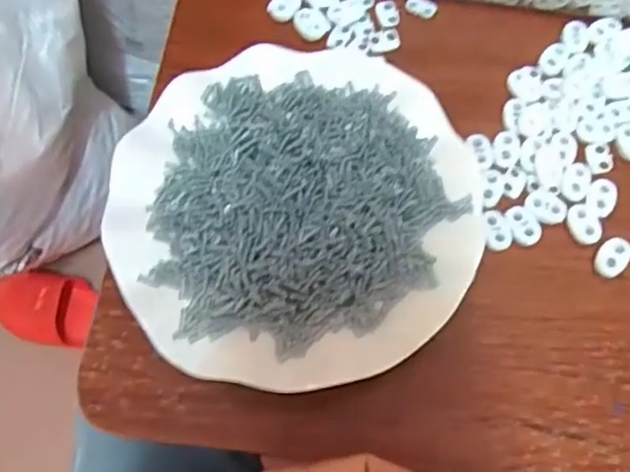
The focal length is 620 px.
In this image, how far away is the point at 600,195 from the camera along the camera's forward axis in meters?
0.335

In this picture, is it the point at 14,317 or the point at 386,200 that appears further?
the point at 14,317

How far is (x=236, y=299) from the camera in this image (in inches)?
11.78

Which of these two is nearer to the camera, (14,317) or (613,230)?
(613,230)

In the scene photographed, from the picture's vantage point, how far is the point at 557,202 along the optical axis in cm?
33.4

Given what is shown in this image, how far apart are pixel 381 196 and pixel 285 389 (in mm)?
110

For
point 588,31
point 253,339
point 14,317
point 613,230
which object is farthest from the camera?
point 14,317

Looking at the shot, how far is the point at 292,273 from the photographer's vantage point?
30.8 centimetres

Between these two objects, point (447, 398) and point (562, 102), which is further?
point (562, 102)

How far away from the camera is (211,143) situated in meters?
0.335

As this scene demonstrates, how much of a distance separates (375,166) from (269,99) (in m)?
0.069

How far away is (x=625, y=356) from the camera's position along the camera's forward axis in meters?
0.309

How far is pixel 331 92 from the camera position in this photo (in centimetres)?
34.3

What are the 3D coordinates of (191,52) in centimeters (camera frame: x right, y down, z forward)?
(-7.7, -11.4, 38.9)

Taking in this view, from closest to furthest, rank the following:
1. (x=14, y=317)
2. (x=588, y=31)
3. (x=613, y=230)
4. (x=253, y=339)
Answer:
(x=253, y=339) → (x=613, y=230) → (x=588, y=31) → (x=14, y=317)

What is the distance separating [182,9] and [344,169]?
16.7cm

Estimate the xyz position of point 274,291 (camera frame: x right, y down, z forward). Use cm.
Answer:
(-2.0, 2.7, 30.3)

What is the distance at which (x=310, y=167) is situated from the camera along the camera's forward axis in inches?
12.82

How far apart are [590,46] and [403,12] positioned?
0.116 metres

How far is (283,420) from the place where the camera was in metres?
0.297

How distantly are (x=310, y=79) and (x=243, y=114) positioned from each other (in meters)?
0.045

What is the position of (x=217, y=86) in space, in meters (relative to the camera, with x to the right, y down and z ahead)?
(-0.053, -0.082, 0.343)

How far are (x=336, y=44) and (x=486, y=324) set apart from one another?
0.190 m
